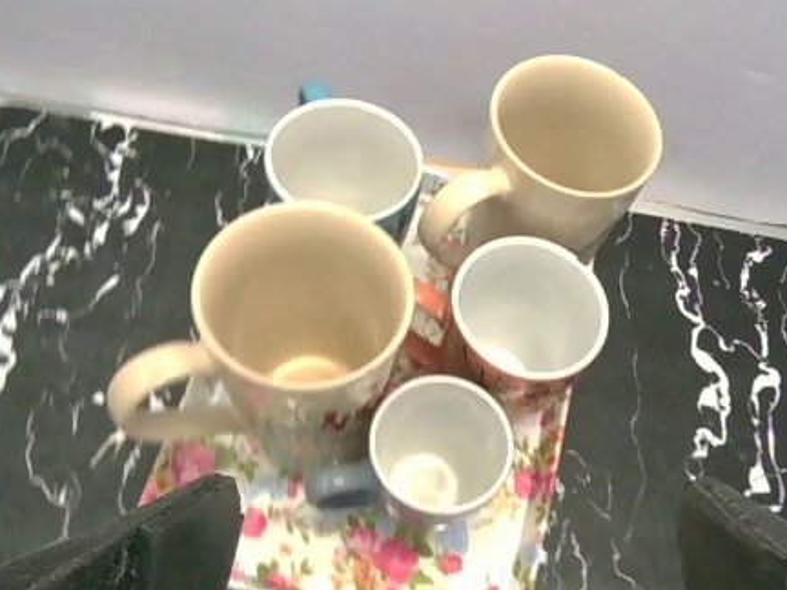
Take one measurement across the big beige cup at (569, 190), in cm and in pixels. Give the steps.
Actual span ≈ 7.5 cm
Edges: (489, 145), (617, 218)
Span in the image = √((617 - 489)² + (218 - 145)²) = 147 px
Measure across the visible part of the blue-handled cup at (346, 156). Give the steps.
Actual span ≈ 8.1 cm
Edges: (270, 131), (420, 182)
Span in the image = √((420 - 270)² + (182 - 131)²) = 158 px
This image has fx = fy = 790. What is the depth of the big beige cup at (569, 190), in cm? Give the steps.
Depth = focal length · actual span / span in the image = 790 · 7.5 / 147 = 40.3 cm
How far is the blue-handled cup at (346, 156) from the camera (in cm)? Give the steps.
Depth = focal length · actual span / span in the image = 790 · 8.1 / 158 = 40.5 cm
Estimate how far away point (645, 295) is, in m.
0.547
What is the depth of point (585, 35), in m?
0.475
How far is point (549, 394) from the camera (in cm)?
40.3
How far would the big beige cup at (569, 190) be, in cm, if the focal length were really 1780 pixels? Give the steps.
Depth = focal length · actual span / span in the image = 1780 · 7.5 / 147 = 90.8 cm
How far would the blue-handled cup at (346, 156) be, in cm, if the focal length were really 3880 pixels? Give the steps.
Depth = focal length · actual span / span in the image = 3880 · 8.1 / 158 = 198.9 cm
